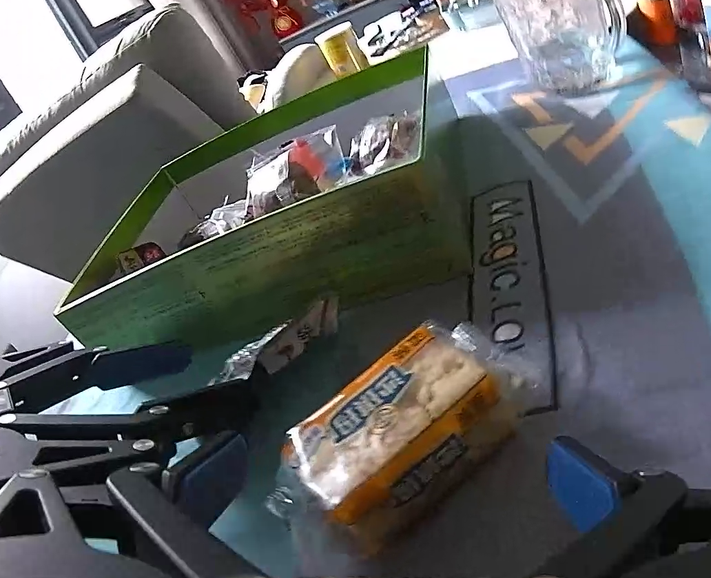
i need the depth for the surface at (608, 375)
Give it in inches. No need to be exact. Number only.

7

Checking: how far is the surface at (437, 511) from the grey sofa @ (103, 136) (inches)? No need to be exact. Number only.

28

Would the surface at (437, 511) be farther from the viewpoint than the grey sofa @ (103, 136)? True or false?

False.

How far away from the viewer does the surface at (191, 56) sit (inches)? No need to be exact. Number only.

29

